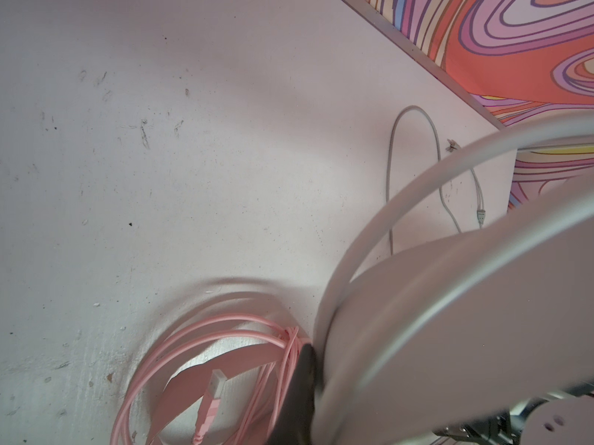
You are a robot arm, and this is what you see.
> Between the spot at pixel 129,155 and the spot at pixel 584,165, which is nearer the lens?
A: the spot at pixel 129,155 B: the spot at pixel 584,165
A
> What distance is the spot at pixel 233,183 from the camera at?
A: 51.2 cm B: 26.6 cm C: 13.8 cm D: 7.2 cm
B
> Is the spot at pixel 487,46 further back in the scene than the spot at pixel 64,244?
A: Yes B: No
A
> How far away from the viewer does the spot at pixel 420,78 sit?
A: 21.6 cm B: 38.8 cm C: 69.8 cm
B
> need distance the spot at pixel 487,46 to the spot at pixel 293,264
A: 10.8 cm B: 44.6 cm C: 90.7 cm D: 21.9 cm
B
